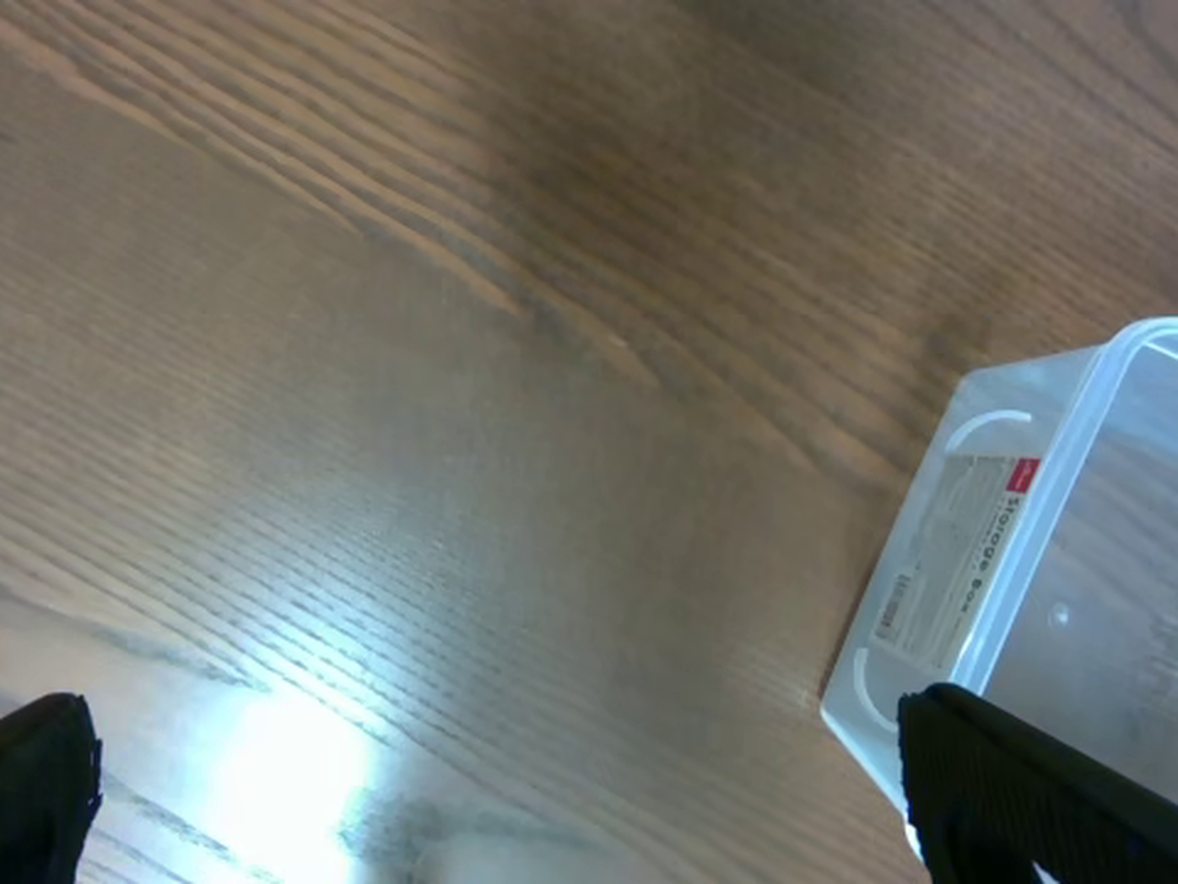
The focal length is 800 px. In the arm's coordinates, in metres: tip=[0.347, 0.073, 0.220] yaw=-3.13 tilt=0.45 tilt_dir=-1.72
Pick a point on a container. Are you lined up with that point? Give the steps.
Container: pixel (1085, 590)
Going straight down, the gripper lands at: (478, 520)
Error right in the picture ~ 0.264 m
Error up in the picture ~ -0.031 m
Picture right, in the arm's axes = (cos(yaw), sin(yaw)) = (cos(-3.13), sin(-3.13)) = (-1.000, -0.012)
Picture up, in the arm's axes = (-sin(yaw), cos(yaw)) = (0.012, -1.000)
Move = error right * picture right + error up * picture up = 0.264 * (-1.000, -0.012) + (-0.031) * (0.012, -1.000) = (-0.264, 0.028) m
Goal = tip + move = (0.347, 0.073) + (-0.264, 0.028) = (0.083, 0.101) m
Length of the move = sqrt((-0.264)**2 + 0.028**2) = 0.265 m
Lined up (within 0.02 m)? 0.265 >= 0.02, so no
